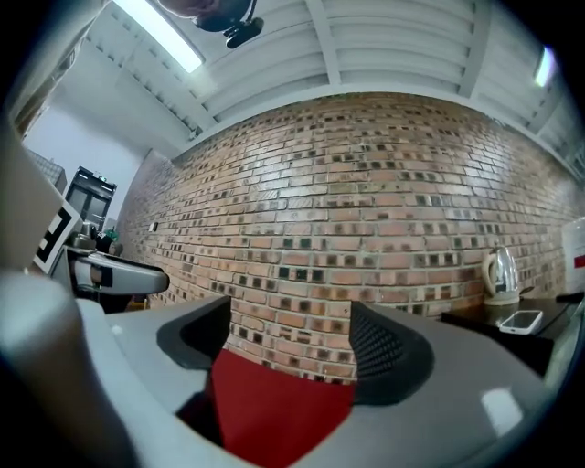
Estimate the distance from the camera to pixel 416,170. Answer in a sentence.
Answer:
I'd estimate 19.1 inches.
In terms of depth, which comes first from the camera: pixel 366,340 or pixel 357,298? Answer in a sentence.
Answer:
Pixel 366,340 is closest.
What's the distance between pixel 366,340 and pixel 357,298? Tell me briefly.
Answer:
Somewhere around 18.5 inches.
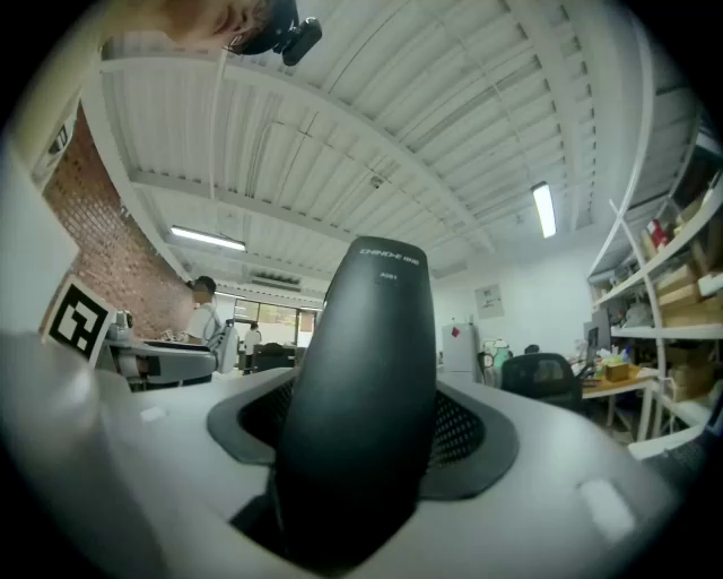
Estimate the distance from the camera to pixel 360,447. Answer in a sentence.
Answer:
I'd estimate 2.2 inches.
